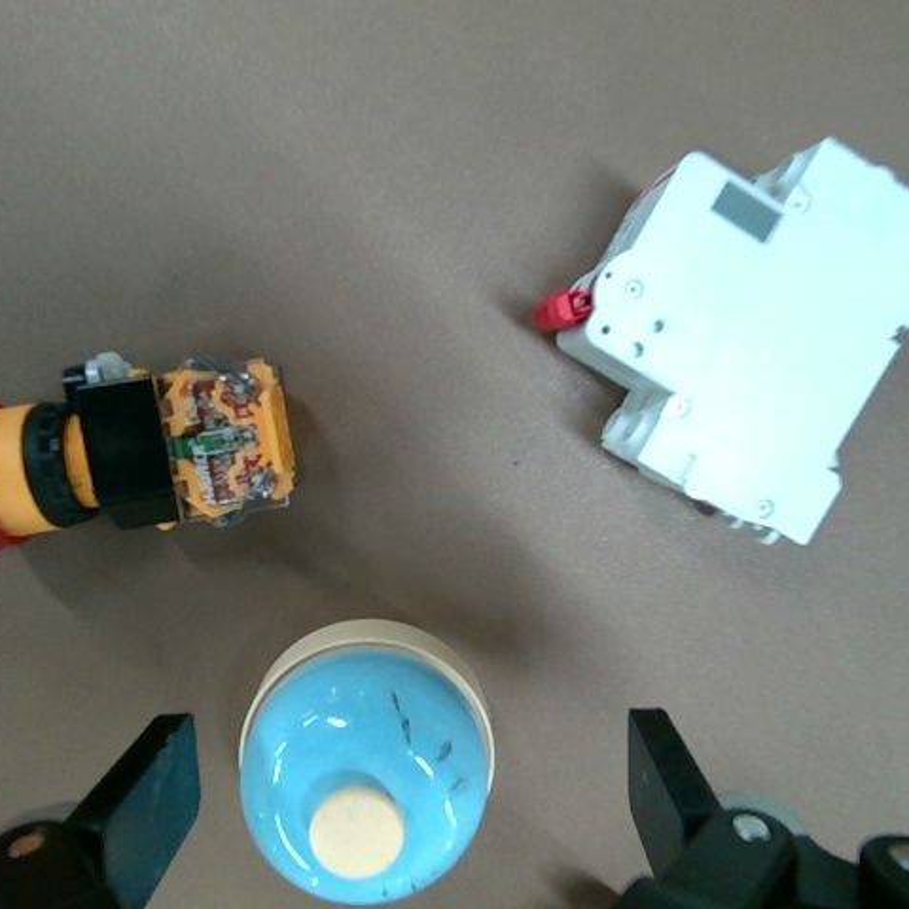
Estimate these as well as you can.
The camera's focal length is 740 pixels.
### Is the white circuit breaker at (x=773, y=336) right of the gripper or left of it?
The white circuit breaker at (x=773, y=336)? right.

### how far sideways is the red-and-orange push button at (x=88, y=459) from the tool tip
My estimate is 6.7 cm left.

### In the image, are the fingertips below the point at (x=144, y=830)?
No.

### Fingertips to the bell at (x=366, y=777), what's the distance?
1.5 cm away.

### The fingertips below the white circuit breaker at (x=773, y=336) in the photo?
Yes.

